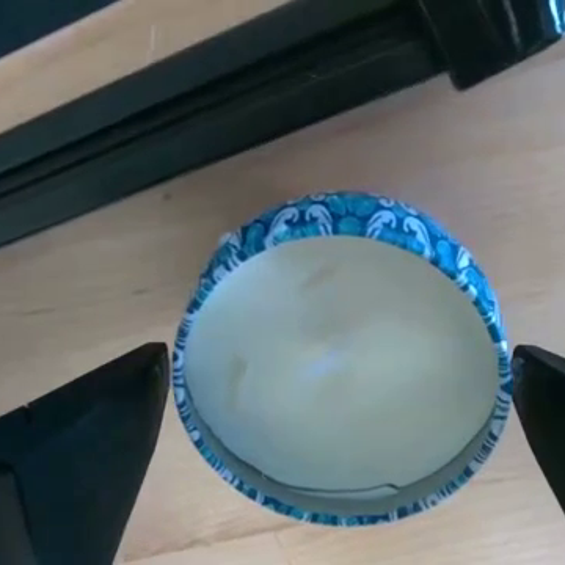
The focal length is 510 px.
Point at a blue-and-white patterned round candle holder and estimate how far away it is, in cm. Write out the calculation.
Location: (338, 360)
Edge pixels: (198, 287), (498, 437)
Apparent size = √((498 - 198)² + (437 - 287)²) = 335 px
Real size ≈ 5.8 cm
Distance = focal length × real size / apparent size = 510 × 5.8 / 335 = 8.8 cm
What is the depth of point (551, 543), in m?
0.14
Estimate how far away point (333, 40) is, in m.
0.09
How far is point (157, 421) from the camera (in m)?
0.10
